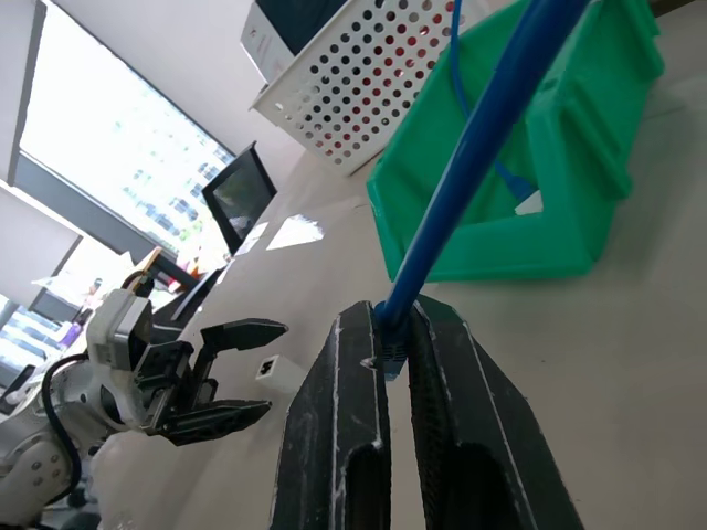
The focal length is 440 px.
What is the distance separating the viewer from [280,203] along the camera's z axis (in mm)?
715

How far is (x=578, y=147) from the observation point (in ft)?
0.594

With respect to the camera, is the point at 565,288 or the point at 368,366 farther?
the point at 565,288

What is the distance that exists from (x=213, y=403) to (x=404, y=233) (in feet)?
0.612

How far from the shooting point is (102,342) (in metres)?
0.283

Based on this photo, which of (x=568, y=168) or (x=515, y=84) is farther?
(x=568, y=168)

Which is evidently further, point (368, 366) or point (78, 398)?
point (78, 398)

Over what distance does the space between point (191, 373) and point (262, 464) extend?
95 millimetres

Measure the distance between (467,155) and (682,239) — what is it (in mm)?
164

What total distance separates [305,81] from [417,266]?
1.409 ft

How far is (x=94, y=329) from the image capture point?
0.286 meters

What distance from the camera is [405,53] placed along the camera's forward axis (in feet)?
1.372

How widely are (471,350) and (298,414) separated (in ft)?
0.101

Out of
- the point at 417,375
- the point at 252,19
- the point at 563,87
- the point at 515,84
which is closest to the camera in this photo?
the point at 515,84

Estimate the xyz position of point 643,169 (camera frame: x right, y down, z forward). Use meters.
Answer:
(0.145, -0.047, 0.212)

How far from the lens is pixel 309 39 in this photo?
463mm

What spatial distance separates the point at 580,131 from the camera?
0.178 metres

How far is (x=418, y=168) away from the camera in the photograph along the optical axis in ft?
0.869

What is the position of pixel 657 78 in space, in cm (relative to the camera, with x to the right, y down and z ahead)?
(17.4, -10.5, 24.2)

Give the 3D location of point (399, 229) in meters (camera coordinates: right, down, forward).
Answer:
(0.030, -0.021, 0.252)

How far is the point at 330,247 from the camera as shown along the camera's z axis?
1.454 feet

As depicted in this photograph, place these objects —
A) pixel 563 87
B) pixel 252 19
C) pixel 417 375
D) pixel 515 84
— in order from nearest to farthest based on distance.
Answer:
pixel 515 84 < pixel 417 375 < pixel 563 87 < pixel 252 19

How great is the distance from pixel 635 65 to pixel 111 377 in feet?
1.214
